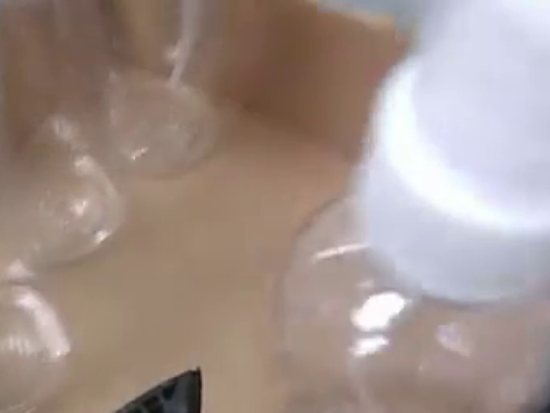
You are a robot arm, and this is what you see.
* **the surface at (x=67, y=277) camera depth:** 8.1 in.
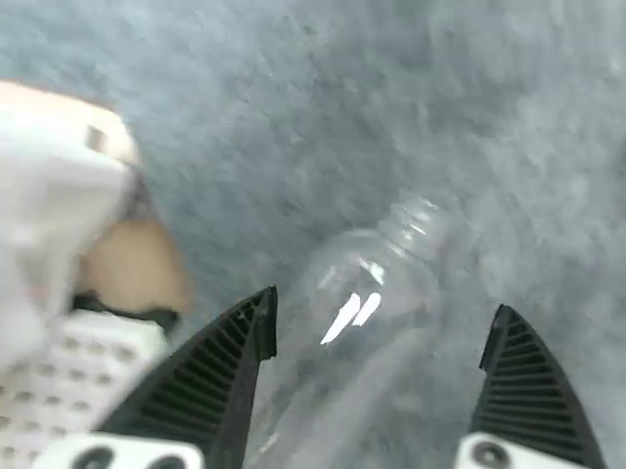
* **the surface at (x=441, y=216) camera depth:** 6.1 in.
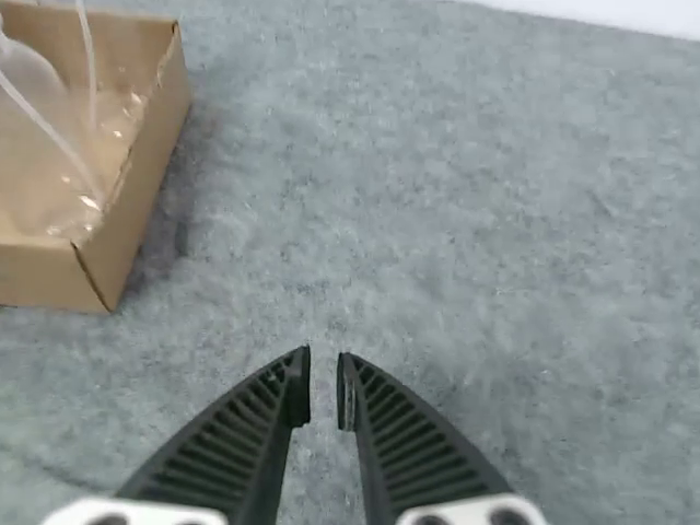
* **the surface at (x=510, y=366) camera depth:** 9.0 in.
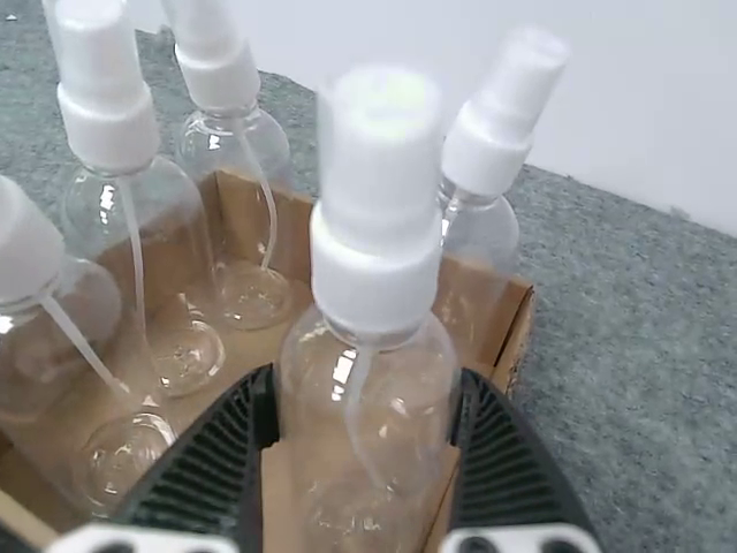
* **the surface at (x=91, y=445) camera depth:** 7.9 in.
